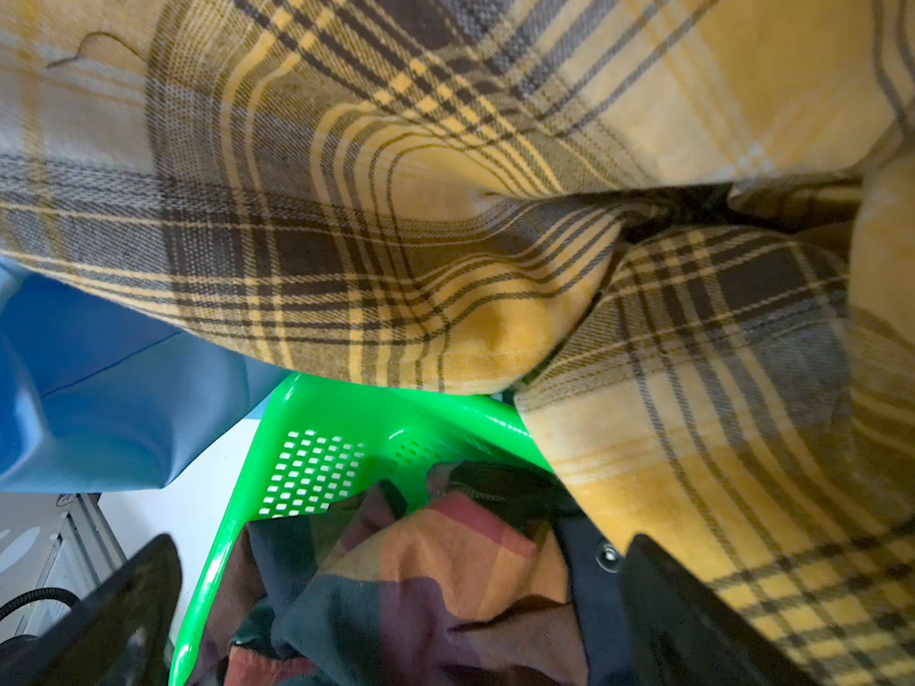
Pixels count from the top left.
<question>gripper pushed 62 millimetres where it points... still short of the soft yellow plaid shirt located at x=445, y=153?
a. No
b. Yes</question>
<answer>b</answer>
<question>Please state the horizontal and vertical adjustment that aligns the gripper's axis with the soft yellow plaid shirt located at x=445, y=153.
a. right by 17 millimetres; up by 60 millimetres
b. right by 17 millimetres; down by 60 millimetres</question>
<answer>a</answer>
